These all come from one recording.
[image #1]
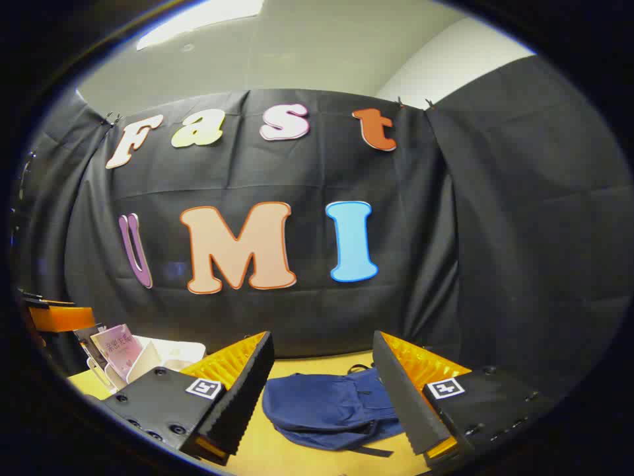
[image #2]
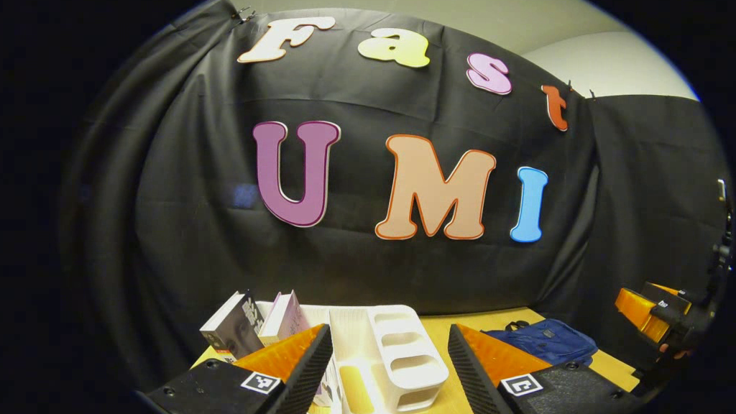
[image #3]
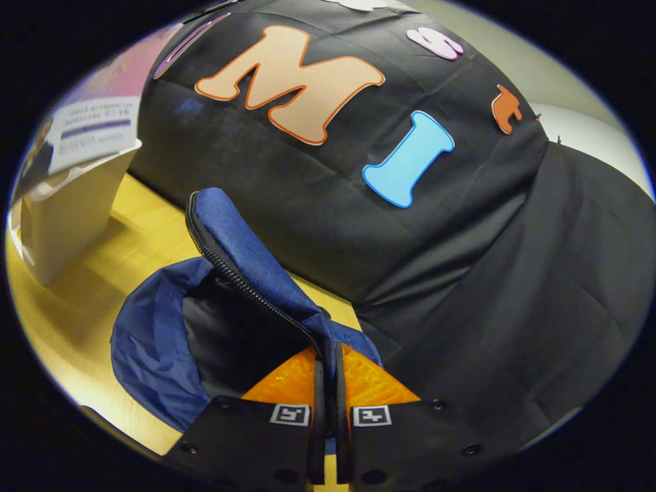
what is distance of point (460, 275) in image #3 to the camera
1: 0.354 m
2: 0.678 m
2: 0.678 m

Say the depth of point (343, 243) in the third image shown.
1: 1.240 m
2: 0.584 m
2: 0.584 m

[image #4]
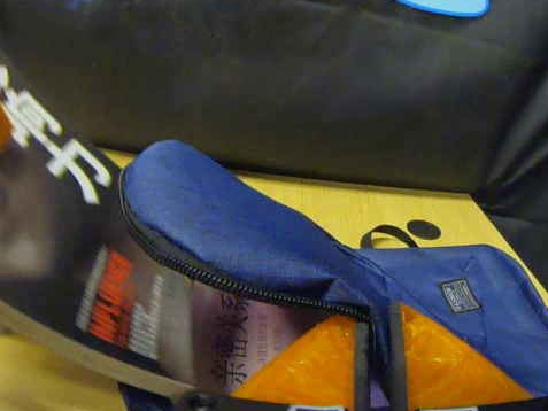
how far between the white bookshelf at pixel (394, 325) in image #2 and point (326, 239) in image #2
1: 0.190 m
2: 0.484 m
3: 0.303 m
3: 0.303 m

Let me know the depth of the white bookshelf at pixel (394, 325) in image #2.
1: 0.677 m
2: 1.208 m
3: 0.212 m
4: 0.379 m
4: 0.379 m

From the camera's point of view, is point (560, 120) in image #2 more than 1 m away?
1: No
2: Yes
1: No

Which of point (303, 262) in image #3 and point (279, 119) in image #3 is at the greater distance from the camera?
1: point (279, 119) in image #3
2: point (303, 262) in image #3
2: point (303, 262) in image #3

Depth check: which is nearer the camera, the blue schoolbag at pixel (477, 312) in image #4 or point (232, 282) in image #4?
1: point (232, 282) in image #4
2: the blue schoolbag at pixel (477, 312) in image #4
1: point (232, 282) in image #4

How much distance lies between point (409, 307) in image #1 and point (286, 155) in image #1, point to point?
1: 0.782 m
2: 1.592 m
1: 0.782 m

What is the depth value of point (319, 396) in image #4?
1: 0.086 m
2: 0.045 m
1: 0.086 m

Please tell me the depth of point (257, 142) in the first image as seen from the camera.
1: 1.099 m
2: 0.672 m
2: 0.672 m

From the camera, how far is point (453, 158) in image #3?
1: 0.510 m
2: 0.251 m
1: 0.510 m

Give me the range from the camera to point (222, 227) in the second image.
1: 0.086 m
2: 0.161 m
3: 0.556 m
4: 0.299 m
3: 0.556 m

